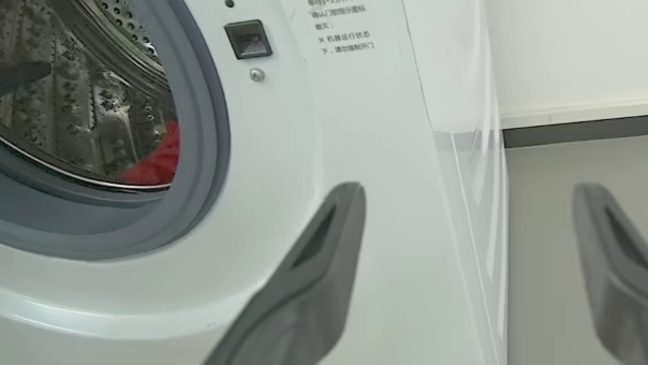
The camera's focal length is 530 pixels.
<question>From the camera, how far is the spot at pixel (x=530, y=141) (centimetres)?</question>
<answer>97.6 centimetres</answer>
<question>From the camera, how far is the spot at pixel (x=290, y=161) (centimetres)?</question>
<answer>38.2 centimetres</answer>
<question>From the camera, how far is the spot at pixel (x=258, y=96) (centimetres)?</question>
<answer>35.6 centimetres</answer>
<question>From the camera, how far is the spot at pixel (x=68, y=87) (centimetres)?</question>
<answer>80.1 centimetres</answer>
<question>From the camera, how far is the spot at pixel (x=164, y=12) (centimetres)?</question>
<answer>33.6 centimetres</answer>
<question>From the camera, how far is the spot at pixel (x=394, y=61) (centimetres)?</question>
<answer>29.2 centimetres</answer>
